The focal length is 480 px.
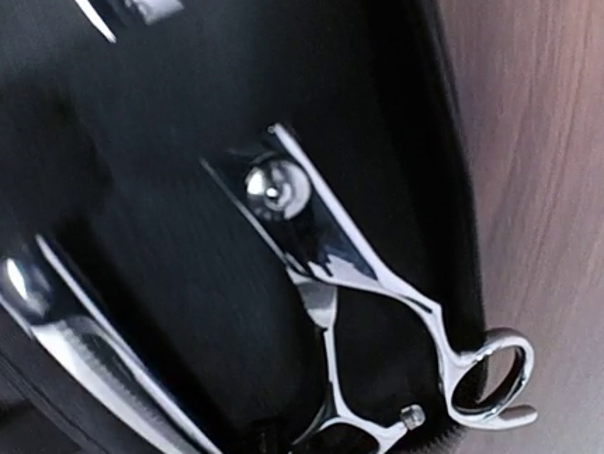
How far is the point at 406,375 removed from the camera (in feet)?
0.32

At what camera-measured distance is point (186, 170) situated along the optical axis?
2.38 inches

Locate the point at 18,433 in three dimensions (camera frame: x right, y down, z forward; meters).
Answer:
(-0.053, 0.041, 0.074)

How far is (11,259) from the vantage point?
5.7 centimetres

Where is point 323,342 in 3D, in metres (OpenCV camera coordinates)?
(0.004, 0.020, 0.083)

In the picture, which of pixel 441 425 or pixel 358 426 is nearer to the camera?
pixel 358 426

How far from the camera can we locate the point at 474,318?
9.4 cm

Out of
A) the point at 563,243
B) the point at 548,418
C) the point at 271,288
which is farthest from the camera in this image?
the point at 548,418

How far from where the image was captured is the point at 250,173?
0.06 m

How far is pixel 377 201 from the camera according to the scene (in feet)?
0.24

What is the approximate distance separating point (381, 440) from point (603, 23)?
0.334 ft

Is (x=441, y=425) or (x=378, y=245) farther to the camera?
(x=441, y=425)

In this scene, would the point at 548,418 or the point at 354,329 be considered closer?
the point at 354,329

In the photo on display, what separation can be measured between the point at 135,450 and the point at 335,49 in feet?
0.27

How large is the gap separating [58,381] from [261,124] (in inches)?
2.16

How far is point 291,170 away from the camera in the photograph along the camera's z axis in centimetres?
6.4

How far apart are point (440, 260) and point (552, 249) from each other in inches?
1.81

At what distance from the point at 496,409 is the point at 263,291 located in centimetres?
7.1

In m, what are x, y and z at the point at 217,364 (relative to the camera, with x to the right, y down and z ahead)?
(-0.014, 0.024, 0.079)

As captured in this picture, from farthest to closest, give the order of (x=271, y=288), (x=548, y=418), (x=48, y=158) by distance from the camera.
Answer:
(x=548, y=418) > (x=271, y=288) > (x=48, y=158)

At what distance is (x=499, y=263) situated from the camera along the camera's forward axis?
4.10 inches

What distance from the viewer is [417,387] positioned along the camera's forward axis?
3.92 inches
